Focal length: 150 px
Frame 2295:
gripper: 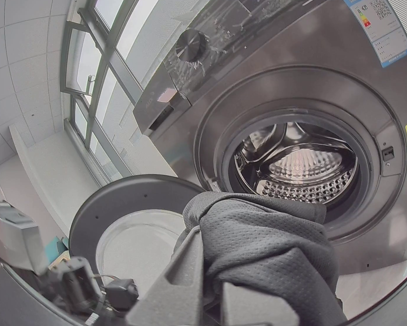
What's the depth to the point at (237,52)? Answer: Estimated at 192 millimeters.
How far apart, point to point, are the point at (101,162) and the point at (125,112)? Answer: Looks like 2206 millimeters.
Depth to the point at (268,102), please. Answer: Depth: 223 millimeters.
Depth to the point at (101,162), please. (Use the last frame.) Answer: Its depth is about 3246 millimeters.
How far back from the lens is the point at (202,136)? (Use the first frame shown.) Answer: Close to 335 millimeters.
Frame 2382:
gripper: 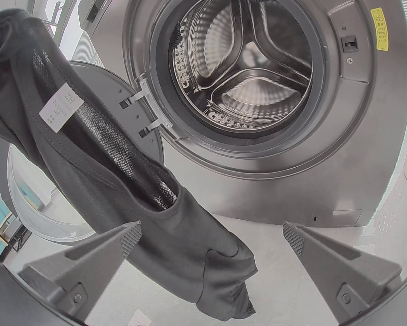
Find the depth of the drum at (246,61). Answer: 416 millimeters from the camera.
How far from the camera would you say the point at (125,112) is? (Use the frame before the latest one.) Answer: Depth: 1703 millimeters.
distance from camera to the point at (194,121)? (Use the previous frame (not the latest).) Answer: Around 317 millimeters.
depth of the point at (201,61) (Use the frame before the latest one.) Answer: 224 millimeters.
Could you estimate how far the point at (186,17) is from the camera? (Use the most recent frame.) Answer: 225 millimeters from the camera.
